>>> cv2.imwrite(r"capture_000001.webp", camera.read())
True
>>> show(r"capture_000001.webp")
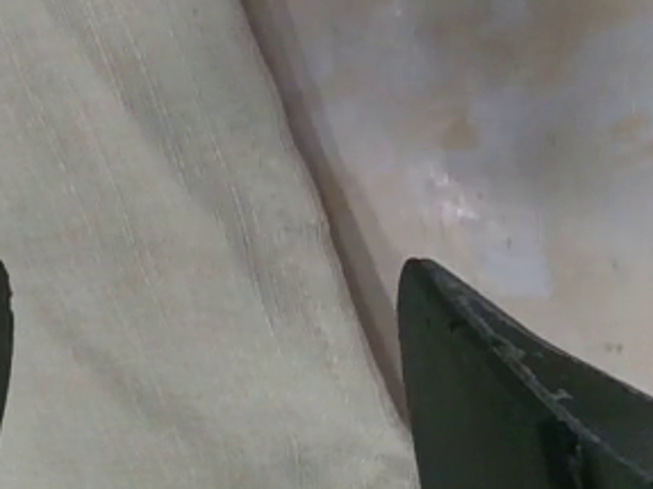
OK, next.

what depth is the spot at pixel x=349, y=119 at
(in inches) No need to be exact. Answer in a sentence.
From the viewpoint of this photo, the spot at pixel x=349, y=119 is 7 inches away.
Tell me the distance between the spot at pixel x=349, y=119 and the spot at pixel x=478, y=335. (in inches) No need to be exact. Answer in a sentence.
In the real scene, the spot at pixel x=349, y=119 and the spot at pixel x=478, y=335 are separated by 3 inches, point to point.
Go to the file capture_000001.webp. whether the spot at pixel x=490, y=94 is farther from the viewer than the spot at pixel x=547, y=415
Yes
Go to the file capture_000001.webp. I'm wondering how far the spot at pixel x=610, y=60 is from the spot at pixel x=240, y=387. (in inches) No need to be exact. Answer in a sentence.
Measured in 3D, the distance from the spot at pixel x=240, y=387 to the spot at pixel x=610, y=60 is 4 inches.
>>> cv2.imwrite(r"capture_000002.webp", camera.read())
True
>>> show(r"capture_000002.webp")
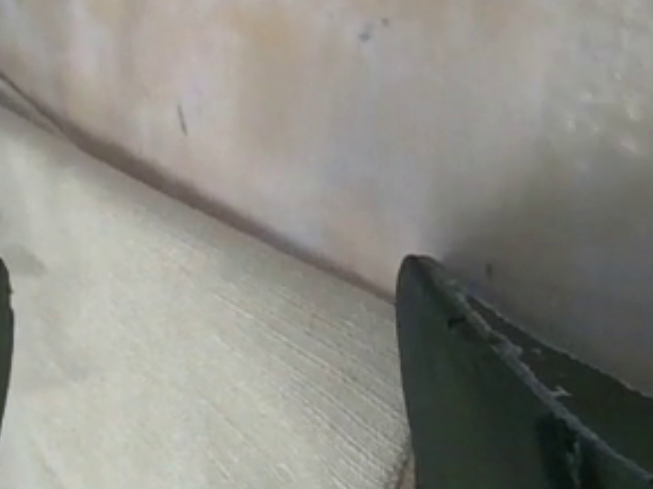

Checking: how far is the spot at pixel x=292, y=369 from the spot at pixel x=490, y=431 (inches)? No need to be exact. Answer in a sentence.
The segment joining the spot at pixel x=292, y=369 and the spot at pixel x=490, y=431 has a length of 3 inches.
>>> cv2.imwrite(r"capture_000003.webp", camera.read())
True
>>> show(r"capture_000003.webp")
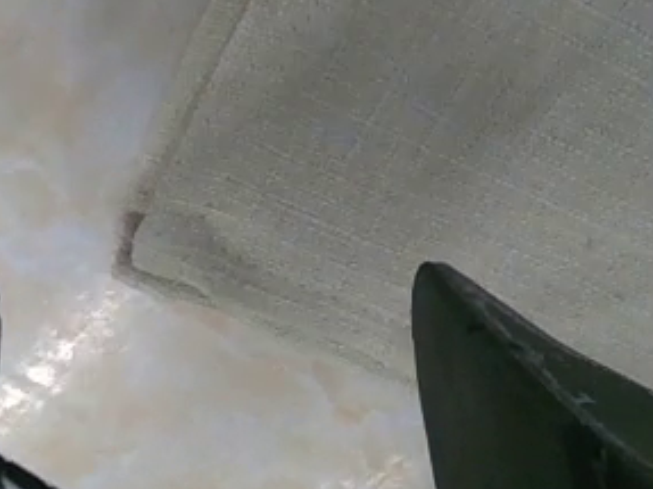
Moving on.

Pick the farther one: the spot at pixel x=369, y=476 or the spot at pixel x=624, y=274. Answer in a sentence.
Between the spot at pixel x=369, y=476 and the spot at pixel x=624, y=274, the greater distance from the camera belongs to the spot at pixel x=369, y=476.
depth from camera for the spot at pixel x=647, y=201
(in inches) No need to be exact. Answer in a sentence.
From the viewpoint of this photo, the spot at pixel x=647, y=201 is 7 inches away.
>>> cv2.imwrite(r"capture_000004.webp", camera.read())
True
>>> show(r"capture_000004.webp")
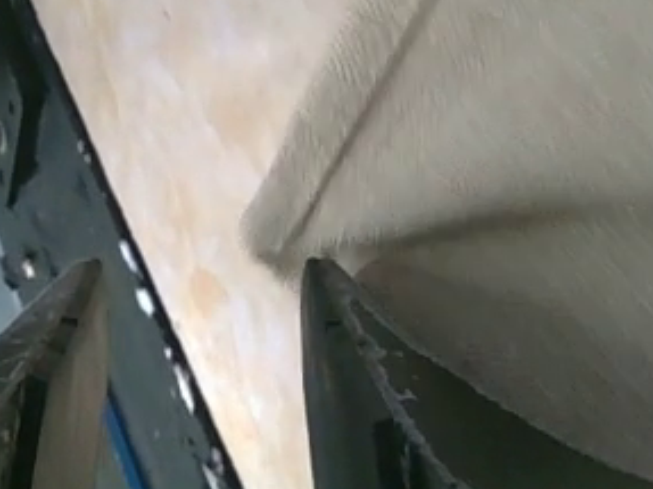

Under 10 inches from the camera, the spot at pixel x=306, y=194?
Yes
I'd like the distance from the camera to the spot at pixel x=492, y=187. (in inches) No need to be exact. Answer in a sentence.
The camera sees the spot at pixel x=492, y=187 at a depth of 6 inches.
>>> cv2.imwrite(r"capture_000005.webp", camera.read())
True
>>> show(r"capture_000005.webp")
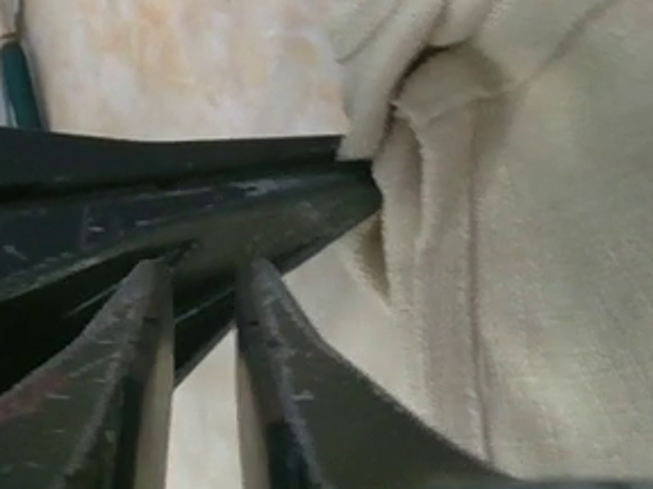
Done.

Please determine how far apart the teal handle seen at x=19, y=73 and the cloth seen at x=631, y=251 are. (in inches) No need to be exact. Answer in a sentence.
The distance separating the teal handle seen at x=19, y=73 and the cloth seen at x=631, y=251 is roughly 11 inches.
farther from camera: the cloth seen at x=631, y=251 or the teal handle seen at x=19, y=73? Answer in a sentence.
When the cloth seen at x=631, y=251 and the teal handle seen at x=19, y=73 are compared by camera distance, the farther is the teal handle.
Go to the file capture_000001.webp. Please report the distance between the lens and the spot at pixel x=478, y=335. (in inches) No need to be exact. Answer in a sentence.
The spot at pixel x=478, y=335 sits 4 inches from the camera.
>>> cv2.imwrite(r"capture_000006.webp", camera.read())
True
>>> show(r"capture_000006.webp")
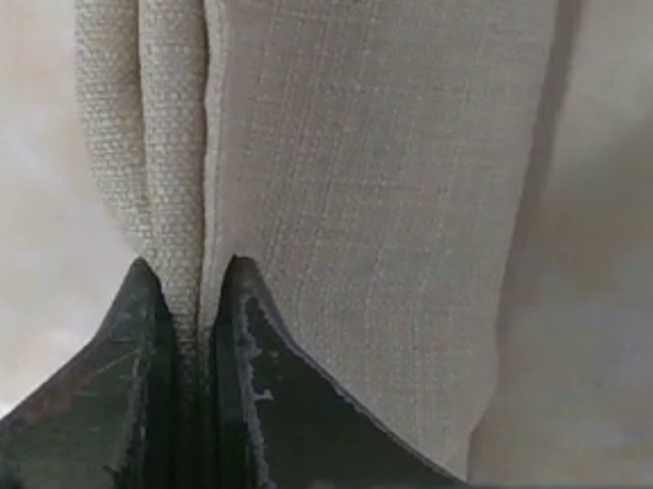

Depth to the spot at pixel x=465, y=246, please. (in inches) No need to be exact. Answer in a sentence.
The camera is separated from the spot at pixel x=465, y=246 by 7 inches.
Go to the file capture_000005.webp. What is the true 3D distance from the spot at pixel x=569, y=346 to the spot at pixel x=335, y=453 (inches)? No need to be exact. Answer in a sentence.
The spot at pixel x=335, y=453 lies at a distance from the spot at pixel x=569, y=346 of about 3 inches.
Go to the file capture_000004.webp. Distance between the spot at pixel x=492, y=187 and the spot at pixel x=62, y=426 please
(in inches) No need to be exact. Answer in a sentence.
The distance from the spot at pixel x=492, y=187 to the spot at pixel x=62, y=426 is 3 inches.
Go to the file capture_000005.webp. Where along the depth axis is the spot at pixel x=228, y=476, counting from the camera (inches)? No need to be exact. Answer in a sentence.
The range from the camera to the spot at pixel x=228, y=476 is 11 inches.
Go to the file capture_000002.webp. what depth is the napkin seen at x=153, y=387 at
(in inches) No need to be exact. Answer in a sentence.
The z-distance from the camera to the napkin seen at x=153, y=387 is 9 inches.
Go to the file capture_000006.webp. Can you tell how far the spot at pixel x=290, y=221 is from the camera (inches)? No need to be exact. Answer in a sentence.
The camera is separated from the spot at pixel x=290, y=221 by 6 inches.
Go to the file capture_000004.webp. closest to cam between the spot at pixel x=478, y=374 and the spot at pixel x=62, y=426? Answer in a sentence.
In the depth comparison of the spot at pixel x=478, y=374 and the spot at pixel x=62, y=426, the closer one is the spot at pixel x=62, y=426.
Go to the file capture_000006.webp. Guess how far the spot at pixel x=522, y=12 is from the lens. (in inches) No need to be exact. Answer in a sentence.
The distance from the camera to the spot at pixel x=522, y=12 comes out to 7 inches.
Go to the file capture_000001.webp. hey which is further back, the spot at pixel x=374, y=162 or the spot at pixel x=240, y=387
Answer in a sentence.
Between the spot at pixel x=374, y=162 and the spot at pixel x=240, y=387, the more distant from the lens is the spot at pixel x=240, y=387.
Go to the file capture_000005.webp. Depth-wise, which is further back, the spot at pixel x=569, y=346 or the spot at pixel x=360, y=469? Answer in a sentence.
Of the spot at pixel x=569, y=346 and the spot at pixel x=360, y=469, the one sitting further away is the spot at pixel x=569, y=346.
